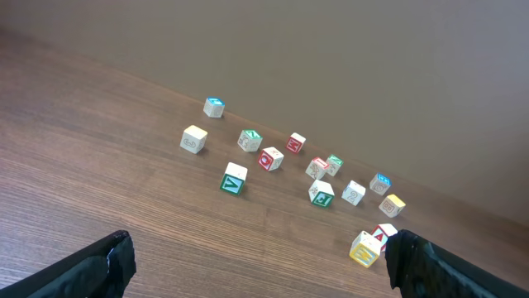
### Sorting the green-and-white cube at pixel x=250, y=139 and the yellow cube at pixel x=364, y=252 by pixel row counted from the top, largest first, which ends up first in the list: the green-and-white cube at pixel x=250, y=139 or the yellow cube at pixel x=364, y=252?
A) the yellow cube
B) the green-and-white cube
A

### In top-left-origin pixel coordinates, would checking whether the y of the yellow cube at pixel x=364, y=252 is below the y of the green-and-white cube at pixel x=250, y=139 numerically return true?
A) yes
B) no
B

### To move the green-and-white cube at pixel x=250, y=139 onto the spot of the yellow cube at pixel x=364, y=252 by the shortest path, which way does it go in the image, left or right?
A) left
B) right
B

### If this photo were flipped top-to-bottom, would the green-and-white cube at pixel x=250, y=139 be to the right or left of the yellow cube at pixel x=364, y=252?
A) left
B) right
A

